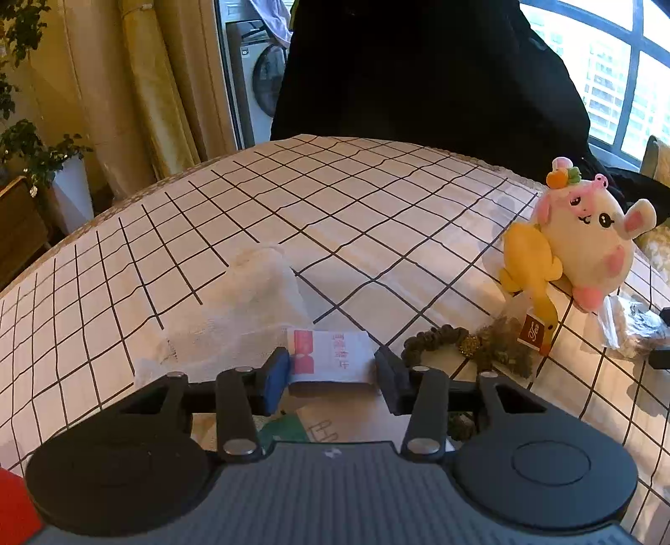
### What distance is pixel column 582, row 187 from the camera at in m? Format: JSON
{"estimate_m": 0.188}

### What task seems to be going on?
Picking up or placing a small packet

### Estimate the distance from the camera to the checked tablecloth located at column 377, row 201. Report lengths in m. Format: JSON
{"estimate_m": 0.334}

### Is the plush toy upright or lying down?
The plush toy is upright.

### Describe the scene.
A black gripper reaches over a table covered with a white cloth with a dark grid pattern, with a small white and pink packet between its jaws. A pink and white plush toy, a yellow object, a dark beaded bracelet and some clear plastic wrapping are on the right. Behind the table are curtains, a potted plant, a front-loading washing machine, a large black shape and a bright window.

